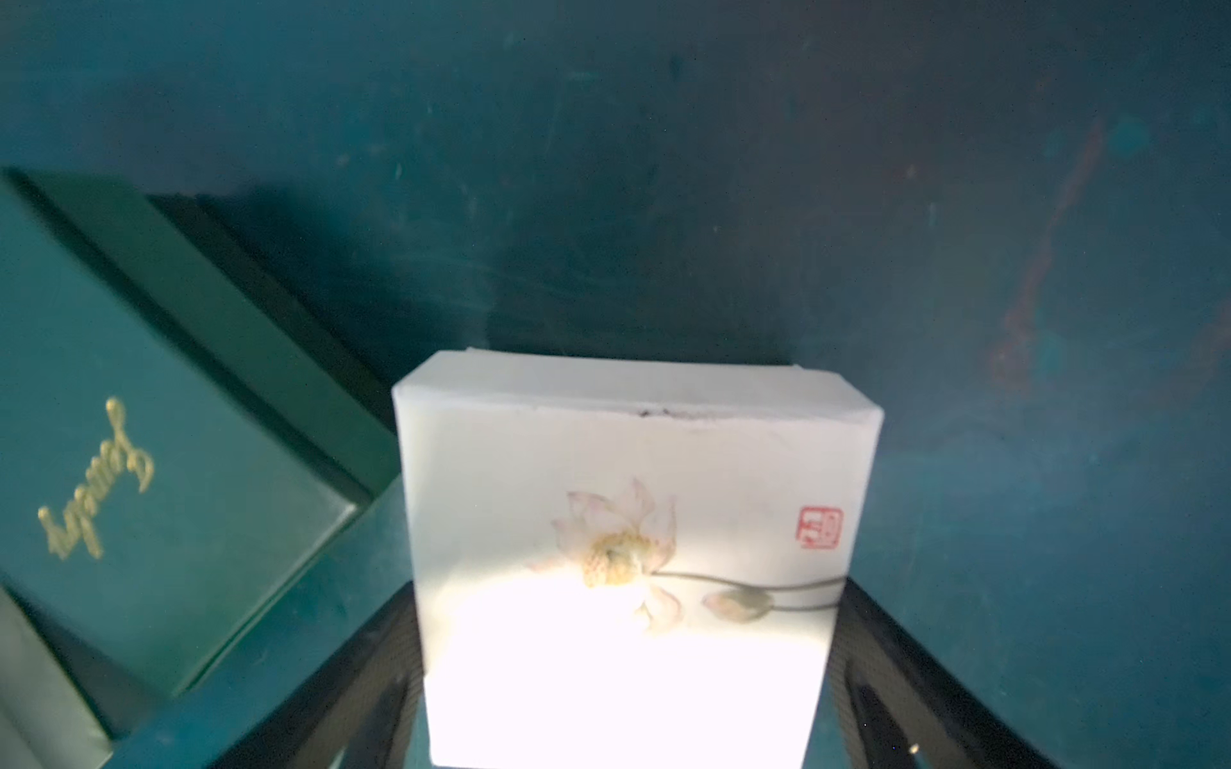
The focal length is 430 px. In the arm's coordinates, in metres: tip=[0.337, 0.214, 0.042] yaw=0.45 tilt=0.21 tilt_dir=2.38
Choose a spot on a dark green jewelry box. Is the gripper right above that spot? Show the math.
Dark green jewelry box: at (133, 433)
Spot straight below the gripper: (616, 617)
Offset right in the picture ≈ -0.098 m
Offset up in the picture ≈ 0.039 m
Picture right, in the arm's axes = (cos(yaw), sin(yaw)) = (cos(0.45), sin(0.45)) = (0.900, 0.435)
Picture up, in the arm's axes = (-sin(yaw), cos(yaw)) = (-0.435, 0.900)
Move = offset right × picture right + offset up × picture up = -0.098 × (0.900, 0.435) + 0.039 × (-0.435, 0.900) = (-0.105, -0.008) m
Target = tip + move = (0.337, 0.214) + (-0.105, -0.008) = (0.232, 0.206) m
Length of the move = √((-0.105)² + (-0.008)²) = 0.105 m
Lined up (within 0.02 m)? 0.105 ≥ 0.02, so no
